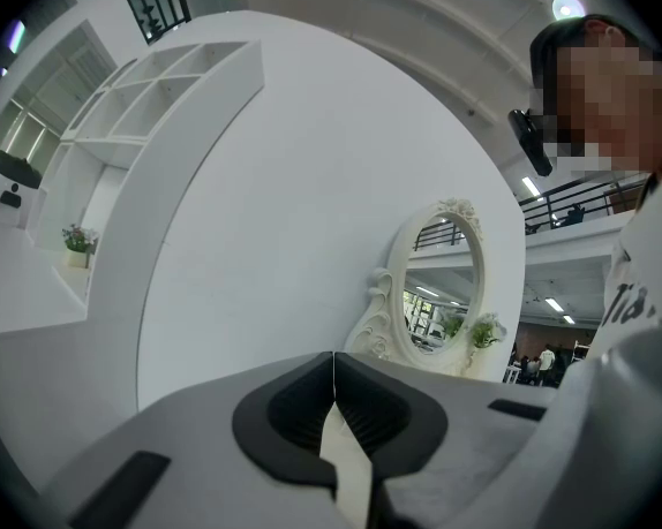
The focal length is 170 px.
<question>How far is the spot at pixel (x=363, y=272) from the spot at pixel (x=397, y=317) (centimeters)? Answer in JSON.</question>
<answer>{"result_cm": 18.9}</answer>
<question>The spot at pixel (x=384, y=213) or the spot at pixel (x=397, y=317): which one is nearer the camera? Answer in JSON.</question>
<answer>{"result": "spot at pixel (x=397, y=317)"}</answer>
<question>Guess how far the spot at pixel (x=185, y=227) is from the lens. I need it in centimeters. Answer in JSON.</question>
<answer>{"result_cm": 52.4}</answer>
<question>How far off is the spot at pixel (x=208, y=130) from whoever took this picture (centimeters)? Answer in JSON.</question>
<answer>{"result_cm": 49.7}</answer>
